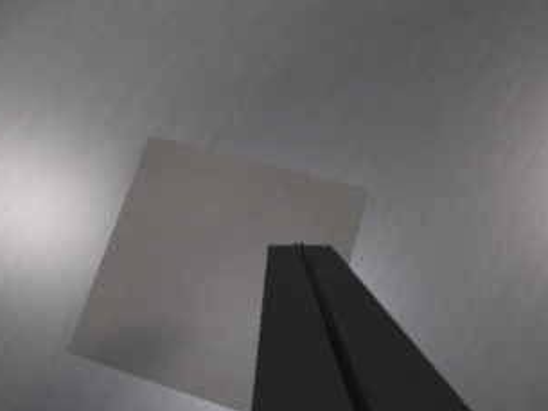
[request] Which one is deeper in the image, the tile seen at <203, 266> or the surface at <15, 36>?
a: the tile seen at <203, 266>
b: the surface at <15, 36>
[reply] b
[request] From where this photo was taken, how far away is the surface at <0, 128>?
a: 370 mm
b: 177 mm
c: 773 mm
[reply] b
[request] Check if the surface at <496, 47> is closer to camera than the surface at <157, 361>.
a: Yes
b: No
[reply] b
